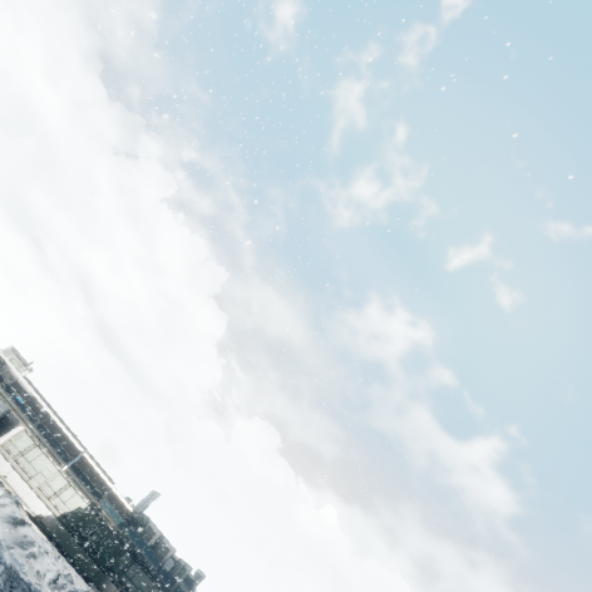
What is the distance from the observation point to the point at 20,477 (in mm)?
28147

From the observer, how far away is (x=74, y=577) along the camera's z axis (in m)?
26.6

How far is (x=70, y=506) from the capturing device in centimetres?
2877

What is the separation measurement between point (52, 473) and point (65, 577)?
6.91 meters

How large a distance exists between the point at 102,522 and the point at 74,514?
1883 mm

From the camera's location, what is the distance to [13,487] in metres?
27.8

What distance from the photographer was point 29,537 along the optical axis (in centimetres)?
2408

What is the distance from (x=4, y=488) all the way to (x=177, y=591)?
14358mm

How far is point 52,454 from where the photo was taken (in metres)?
29.6

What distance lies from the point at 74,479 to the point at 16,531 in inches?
233

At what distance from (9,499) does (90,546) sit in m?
6.72

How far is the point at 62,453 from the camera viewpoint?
3727 cm

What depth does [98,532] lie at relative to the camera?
28933 mm

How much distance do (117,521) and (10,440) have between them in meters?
9.26

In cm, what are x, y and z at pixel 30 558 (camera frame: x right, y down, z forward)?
(-1419, 1445, 2268)

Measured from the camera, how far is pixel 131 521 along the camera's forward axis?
32012 millimetres

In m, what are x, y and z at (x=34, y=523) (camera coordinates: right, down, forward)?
(-16.98, 15.23, 27.65)

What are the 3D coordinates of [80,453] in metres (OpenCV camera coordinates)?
(-16.16, 12.29, 32.02)
